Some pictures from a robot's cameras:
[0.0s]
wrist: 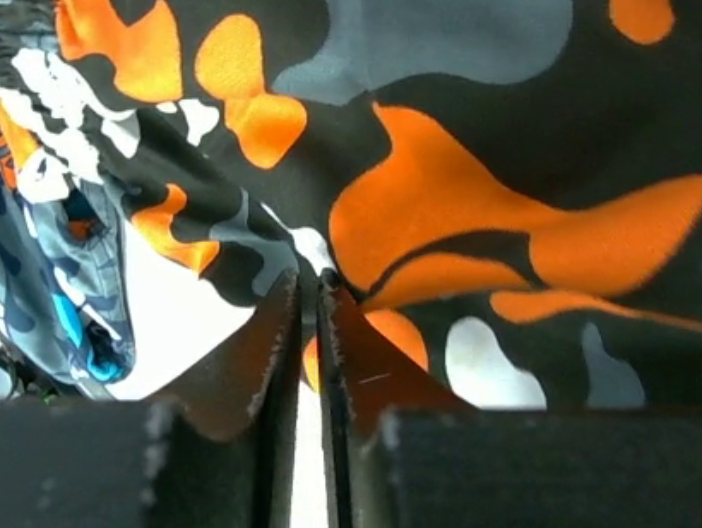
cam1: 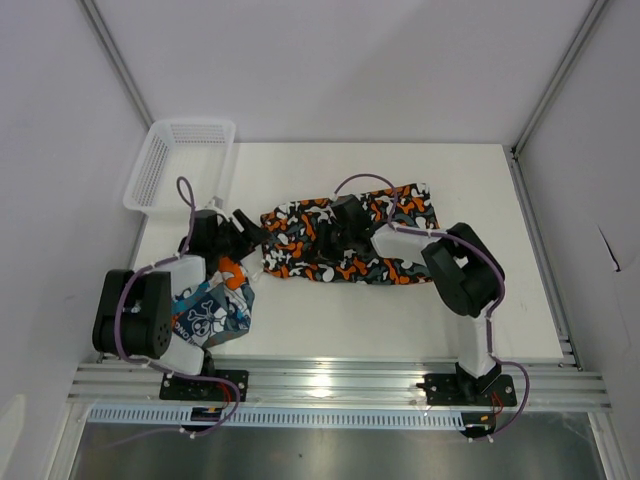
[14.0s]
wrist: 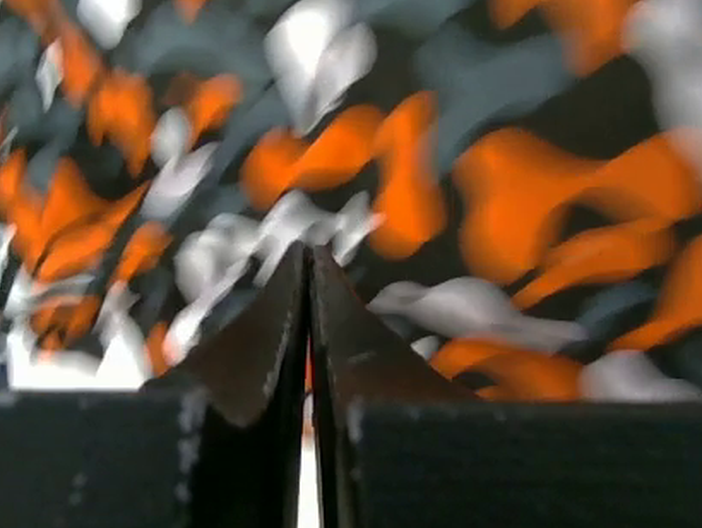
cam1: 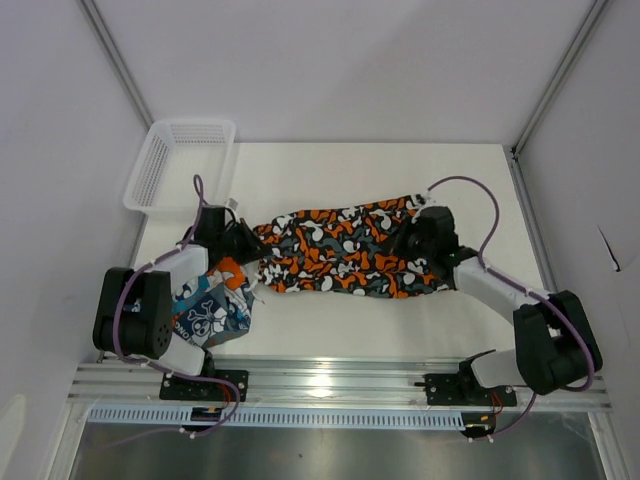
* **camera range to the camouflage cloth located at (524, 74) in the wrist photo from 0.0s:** 0.100 m
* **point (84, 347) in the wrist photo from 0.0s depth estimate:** 0.306 m
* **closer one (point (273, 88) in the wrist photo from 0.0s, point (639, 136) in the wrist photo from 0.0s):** point (639, 136) in the wrist photo from 0.0s
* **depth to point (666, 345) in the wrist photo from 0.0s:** 0.106 m
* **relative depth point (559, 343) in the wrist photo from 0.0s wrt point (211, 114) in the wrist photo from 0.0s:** -0.021 m
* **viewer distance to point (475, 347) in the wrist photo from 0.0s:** 0.132 m
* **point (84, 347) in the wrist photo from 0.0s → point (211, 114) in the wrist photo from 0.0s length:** 0.203 m
